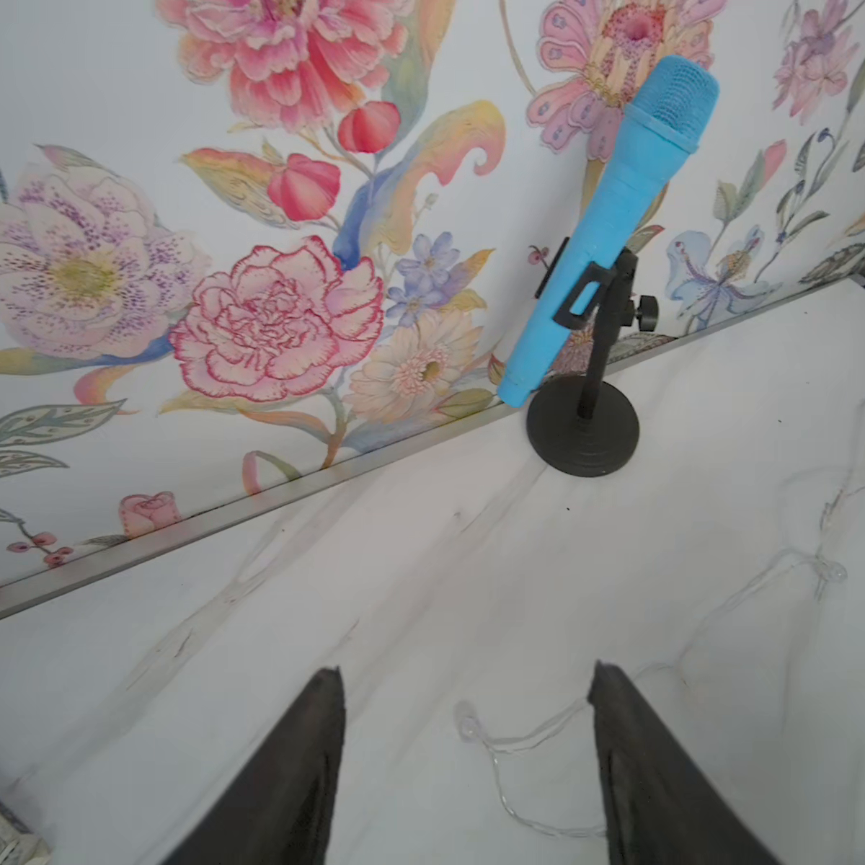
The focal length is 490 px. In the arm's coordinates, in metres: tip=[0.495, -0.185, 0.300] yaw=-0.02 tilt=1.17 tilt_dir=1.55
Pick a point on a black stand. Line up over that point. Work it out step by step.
Black stand: at (581, 416)
Where the gripper would land: (478, 807)
Gap right in the picture: about 0.103 m
Gap up in the picture: about 0.282 m
Picture right, in the arm's axes = (cos(yaw), sin(yaw)) = (cos(-0.02), sin(-0.02)) = (1.000, -0.020)
Picture up, in the arm's axes = (-sin(yaw), cos(yaw)) = (0.020, 1.000)
Move = gap right * picture right + gap up * picture up = 0.103 * (1.000, -0.020) + 0.282 * (0.020, 1.000) = (0.109, 0.280) m
New position = tip + move = (0.495, -0.185) + (0.109, 0.280) = (0.604, 0.095) m
Length of the move = sqrt(0.109^2 + 0.280^2) = 0.300 m
Lined up to begin with (within 0.02 m)? 0.300 >= 0.02, so no
